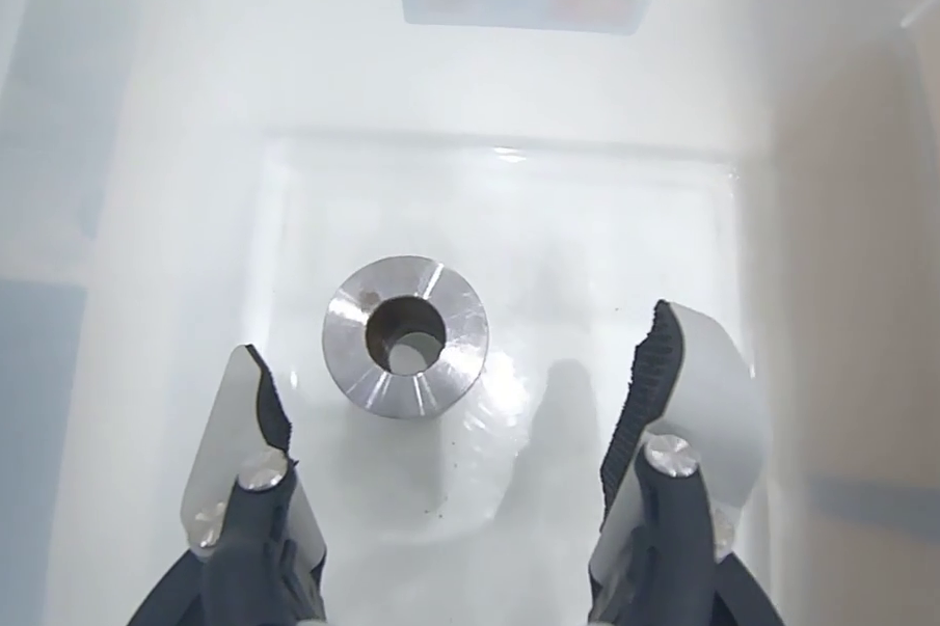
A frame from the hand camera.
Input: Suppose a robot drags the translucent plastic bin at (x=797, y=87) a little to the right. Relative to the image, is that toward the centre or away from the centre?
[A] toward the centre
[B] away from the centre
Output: [B] away from the centre
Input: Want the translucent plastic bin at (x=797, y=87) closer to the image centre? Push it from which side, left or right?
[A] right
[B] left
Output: [A] right
